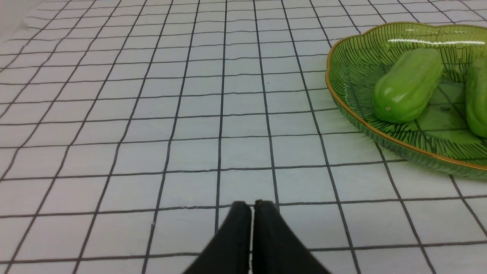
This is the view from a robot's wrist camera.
**Question:** the toy cucumber at (405,88) how wide
(Unit: centimetres)
**Answer:** 4.5 cm

